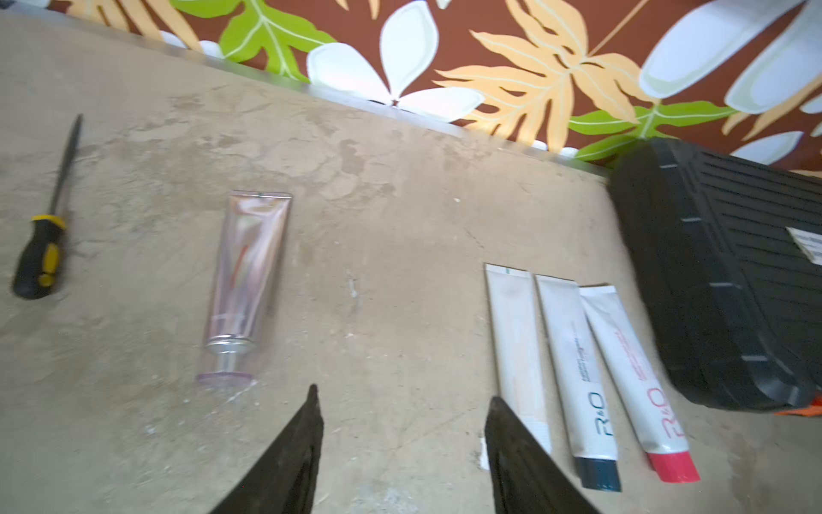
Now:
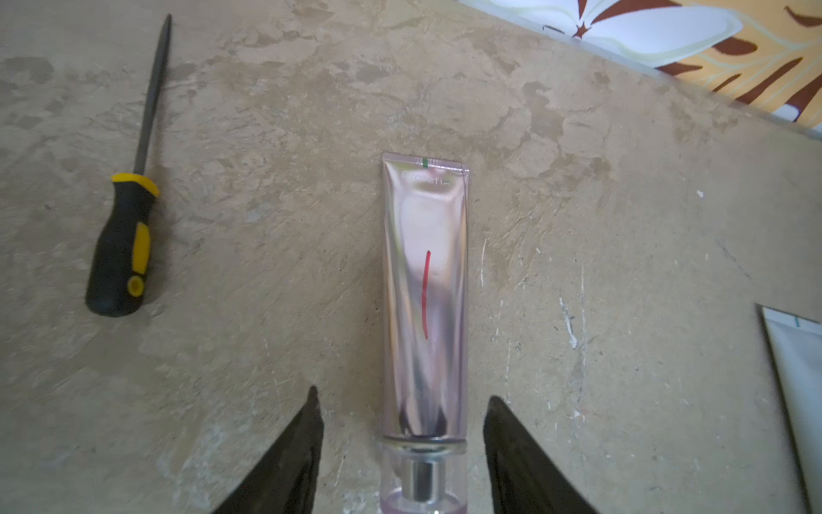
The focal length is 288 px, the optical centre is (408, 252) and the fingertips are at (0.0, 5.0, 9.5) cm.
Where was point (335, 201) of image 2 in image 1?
[194, 222]
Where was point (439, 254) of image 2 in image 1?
[255, 247]
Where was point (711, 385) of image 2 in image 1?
[445, 312]
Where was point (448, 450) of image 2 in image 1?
[237, 343]
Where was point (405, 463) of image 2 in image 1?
[212, 353]
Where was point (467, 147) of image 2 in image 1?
[293, 183]
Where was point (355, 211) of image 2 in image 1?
[208, 228]
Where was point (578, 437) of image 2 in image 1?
[349, 347]
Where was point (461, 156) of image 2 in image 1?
[288, 189]
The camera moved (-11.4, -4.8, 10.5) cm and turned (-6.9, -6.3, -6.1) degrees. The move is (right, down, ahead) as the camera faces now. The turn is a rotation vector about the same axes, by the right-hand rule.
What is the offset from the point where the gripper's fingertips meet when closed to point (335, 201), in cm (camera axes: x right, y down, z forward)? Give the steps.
Match in image 1: (194, 222)
Lens distortion: small
Corrected for the turn = (194, 222) rotated by (6.9, 6.3, 6.1) degrees = (241, 170)
Parallax in x = 241 - 335 = -94 px
Pixels from centre = 241 - 408 = -167 px
Depth = (focal length · move right - pixels from centre · move ahead) / parallax = (288 · (-11.4) - (-167) · 10.5) / (-94) = (-3283.2 - (-1753.5)) / (-94) = -1529.7 / (-94) = 16.3 cm
Right of the camera ≈ -4.1 cm
Down from the camera ≈ -2.7 cm
Offset = (right, down, depth) - fingertips = (-4.1, -2.7, 16.3) - (0.0, 5.0, 9.5) = (-4.1, -7.7, 6.8) cm
Would the fingertips close on that exact spot? no
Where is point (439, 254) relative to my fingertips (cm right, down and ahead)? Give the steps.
Match in image 1: (255, 247)
Lens distortion: small
Corrected for the turn = (255, 247) rotated by (6.9, 6.3, 6.1) degrees = (295, 199)
Parallax in x = 295 - 439 = -144 px
Pixels from centre = 295 - 408 = -113 px
Depth = (focal length · move right - pixels from centre · move ahead) / parallax = (288 · (-11.4) - (-113) · 10.5) / (-144) = (-3283.2 - (-1186.5)) / (-144) = -2096.7 / (-144) = 14.6 cm
Right of the camera = (x - centre x) · depth / focal length = (439 - 408) · 14.6 / 288 = 1.6 cm
Down from the camera = (y - centre y) · depth / focal length = (254 - 252) · 14.6 / 288 = 0.1 cm
Offset = (right, down, depth) - fingertips = (1.6, 0.1, 14.6) - (0.0, 5.0, 9.5) = (1.6, -4.9, 5.1) cm
Would the fingertips close on that exact spot? no
